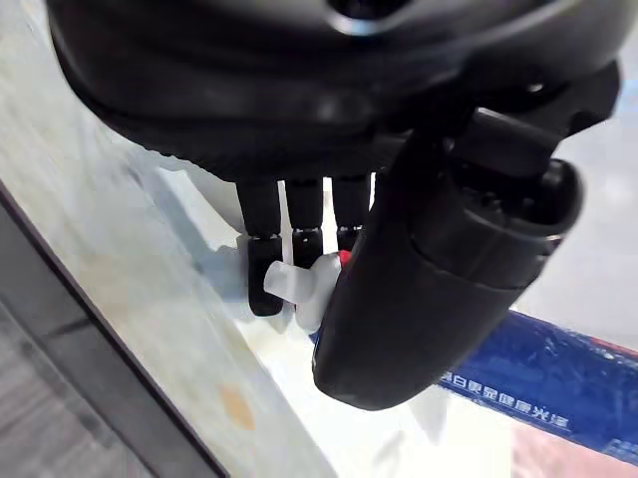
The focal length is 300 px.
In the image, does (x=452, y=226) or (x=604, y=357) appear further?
(x=604, y=357)

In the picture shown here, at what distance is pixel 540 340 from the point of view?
103 millimetres

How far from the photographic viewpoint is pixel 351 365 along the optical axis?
0.067m

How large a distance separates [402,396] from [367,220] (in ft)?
0.145

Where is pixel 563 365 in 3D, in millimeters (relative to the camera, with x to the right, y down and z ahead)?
(76, 38, 99)

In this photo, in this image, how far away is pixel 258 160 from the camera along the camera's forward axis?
6.1 cm

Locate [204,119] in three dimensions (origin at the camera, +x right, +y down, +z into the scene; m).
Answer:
(-0.020, -0.021, 0.048)

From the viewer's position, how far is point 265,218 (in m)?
0.117

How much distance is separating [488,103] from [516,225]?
0.056ft

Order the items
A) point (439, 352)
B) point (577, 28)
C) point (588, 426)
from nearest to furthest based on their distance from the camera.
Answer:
point (577, 28), point (439, 352), point (588, 426)

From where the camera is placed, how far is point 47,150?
147 millimetres

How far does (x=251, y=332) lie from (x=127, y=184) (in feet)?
0.313

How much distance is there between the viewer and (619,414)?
3.77 inches

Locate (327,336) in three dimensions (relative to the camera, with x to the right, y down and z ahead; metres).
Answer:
(-0.001, 0.020, 0.070)

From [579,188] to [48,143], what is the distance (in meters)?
0.209

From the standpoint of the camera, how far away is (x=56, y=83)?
0.138 meters

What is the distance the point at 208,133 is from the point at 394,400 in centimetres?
7.1

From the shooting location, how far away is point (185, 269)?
15.1cm

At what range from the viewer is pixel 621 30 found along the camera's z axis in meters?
0.039

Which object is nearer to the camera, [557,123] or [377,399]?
[557,123]

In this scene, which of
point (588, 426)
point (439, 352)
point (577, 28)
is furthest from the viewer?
point (588, 426)

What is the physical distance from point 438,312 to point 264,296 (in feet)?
0.291

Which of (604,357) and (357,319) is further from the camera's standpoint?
(604,357)
